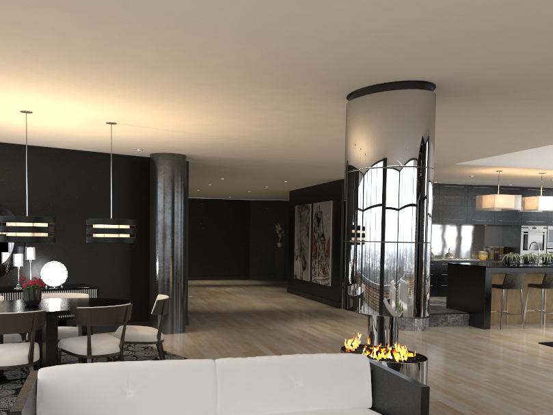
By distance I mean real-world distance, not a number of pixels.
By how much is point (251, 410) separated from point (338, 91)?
2.88 meters

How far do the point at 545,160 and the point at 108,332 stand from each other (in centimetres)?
779

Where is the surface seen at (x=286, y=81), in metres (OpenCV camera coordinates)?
(0.08, -0.98, 4.87)

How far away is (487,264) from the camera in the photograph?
35.7 ft

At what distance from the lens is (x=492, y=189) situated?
1377 centimetres

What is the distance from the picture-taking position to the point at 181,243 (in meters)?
9.21

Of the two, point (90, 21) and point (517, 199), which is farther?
point (517, 199)

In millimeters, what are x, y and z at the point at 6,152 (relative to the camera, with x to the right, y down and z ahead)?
(-3688, -739, 8348)

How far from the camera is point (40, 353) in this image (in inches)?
250

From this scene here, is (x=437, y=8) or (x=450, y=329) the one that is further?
(x=450, y=329)

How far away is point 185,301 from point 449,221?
6497 millimetres

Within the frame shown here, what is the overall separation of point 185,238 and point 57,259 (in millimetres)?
1908

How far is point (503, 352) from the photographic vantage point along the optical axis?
799 centimetres

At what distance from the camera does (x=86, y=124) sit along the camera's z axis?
22.7 feet

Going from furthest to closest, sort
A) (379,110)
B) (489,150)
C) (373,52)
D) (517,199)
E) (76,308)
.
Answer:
(517,199) → (489,150) → (76,308) → (379,110) → (373,52)

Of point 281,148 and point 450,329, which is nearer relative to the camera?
point 281,148

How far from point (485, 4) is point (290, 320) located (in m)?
8.16

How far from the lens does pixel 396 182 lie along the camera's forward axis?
15.7 ft

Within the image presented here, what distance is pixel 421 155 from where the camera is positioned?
15.7ft

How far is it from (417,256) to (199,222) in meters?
15.9

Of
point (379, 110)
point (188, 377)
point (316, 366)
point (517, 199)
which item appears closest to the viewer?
point (188, 377)

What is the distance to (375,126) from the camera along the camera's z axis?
4912 mm

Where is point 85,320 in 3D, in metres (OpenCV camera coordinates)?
(-1.85, 1.09, 5.76)
